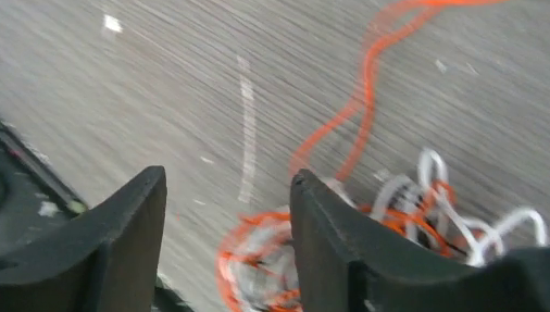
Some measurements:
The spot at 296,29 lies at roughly 10 in from the camera.
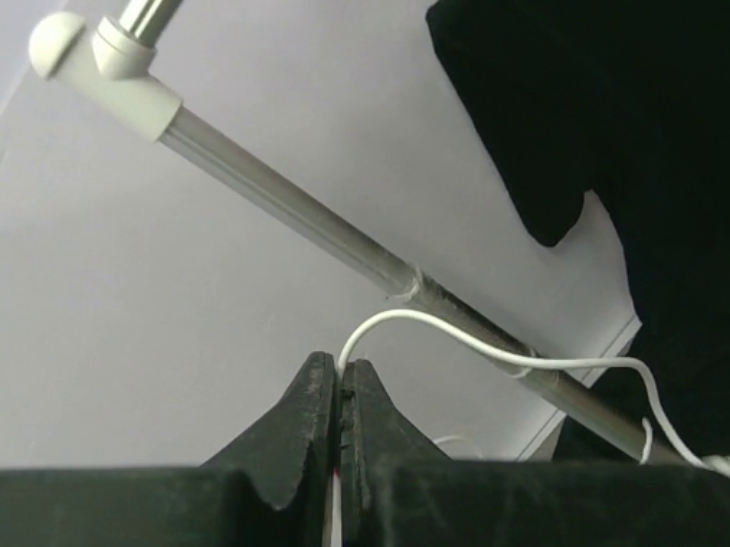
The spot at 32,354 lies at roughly 19 in from the camera.
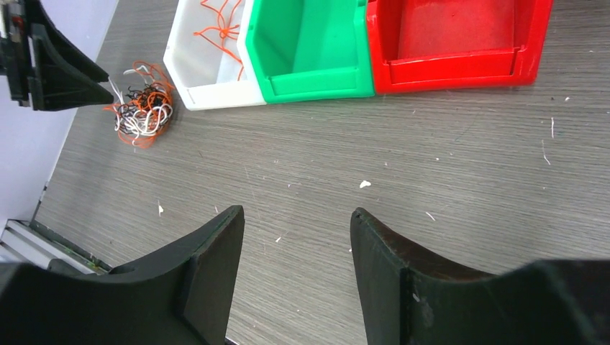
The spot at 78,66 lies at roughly 15 in from the camera.
